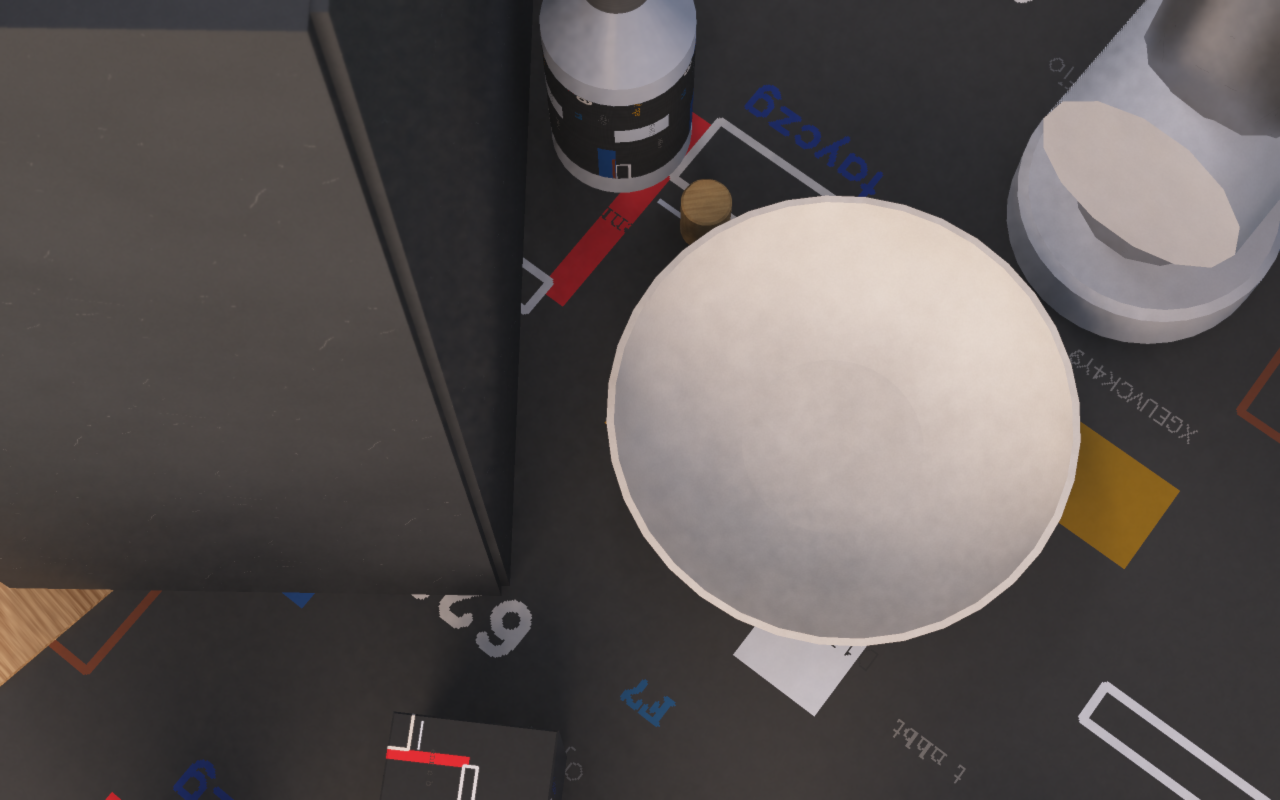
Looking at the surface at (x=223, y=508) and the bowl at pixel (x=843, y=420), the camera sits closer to the surface at (x=223, y=508).
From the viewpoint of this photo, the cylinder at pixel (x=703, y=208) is 0.833 metres away.
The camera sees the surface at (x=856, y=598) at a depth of 0.792 metres.
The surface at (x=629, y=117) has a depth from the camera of 0.797 metres.
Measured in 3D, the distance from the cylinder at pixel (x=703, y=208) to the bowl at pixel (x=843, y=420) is 0.111 metres.
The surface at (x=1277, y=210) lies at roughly 0.825 metres from the camera.
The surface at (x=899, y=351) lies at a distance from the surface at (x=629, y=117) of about 0.158 metres.
